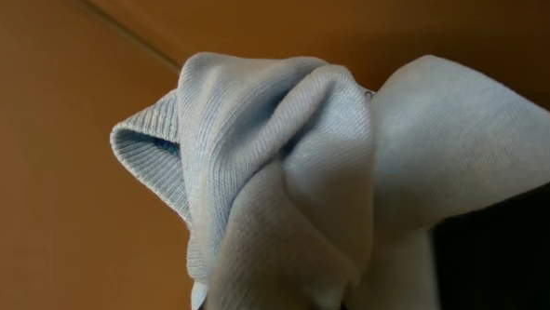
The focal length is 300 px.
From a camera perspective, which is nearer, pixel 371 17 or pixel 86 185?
pixel 371 17

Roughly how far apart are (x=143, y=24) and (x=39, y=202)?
0.211 metres

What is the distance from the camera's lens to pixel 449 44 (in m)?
0.184

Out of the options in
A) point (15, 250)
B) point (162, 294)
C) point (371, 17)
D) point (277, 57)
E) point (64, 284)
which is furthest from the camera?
point (162, 294)

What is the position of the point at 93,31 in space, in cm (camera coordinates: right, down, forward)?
(-19.2, -13.1, 32.4)

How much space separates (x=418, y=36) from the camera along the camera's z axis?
18.8 cm

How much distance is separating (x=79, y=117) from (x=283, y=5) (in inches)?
10.09

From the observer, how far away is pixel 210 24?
0.256 meters

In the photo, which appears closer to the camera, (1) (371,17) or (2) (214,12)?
(1) (371,17)

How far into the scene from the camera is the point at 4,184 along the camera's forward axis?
0.943ft

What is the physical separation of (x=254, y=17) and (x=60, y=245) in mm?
321

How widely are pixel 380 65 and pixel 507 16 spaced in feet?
0.274

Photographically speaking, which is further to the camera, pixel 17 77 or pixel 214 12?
pixel 17 77

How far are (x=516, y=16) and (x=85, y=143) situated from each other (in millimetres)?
386

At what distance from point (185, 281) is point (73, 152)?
0.825 ft

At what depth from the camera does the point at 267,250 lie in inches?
2.45

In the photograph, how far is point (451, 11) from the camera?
0.536 ft

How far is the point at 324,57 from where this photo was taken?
0.791 ft

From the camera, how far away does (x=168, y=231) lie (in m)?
0.432

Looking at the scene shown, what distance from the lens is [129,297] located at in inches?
15.92

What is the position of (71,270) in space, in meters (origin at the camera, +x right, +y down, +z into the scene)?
(-0.235, 0.134, 0.349)

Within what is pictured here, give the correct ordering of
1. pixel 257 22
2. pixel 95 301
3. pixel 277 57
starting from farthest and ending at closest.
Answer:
1. pixel 95 301
2. pixel 277 57
3. pixel 257 22

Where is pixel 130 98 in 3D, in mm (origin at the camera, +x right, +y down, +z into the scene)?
(-170, -67, 361)
